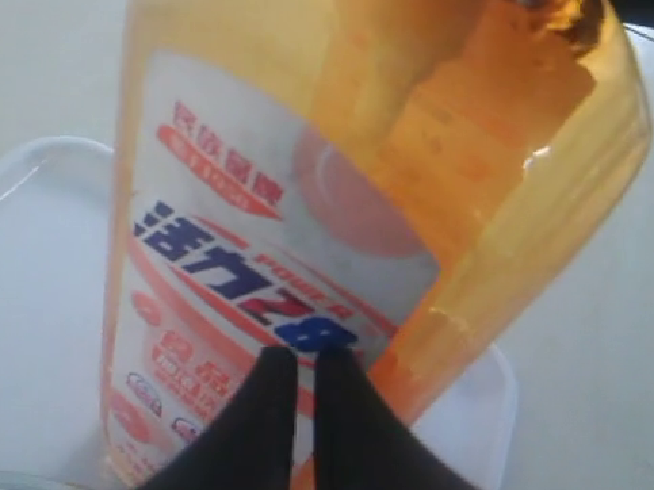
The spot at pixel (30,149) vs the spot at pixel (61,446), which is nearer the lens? the spot at pixel (61,446)
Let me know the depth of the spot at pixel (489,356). 30.7 centimeters
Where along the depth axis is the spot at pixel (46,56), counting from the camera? 38.0 centimeters
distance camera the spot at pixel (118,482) 24.2 centimeters
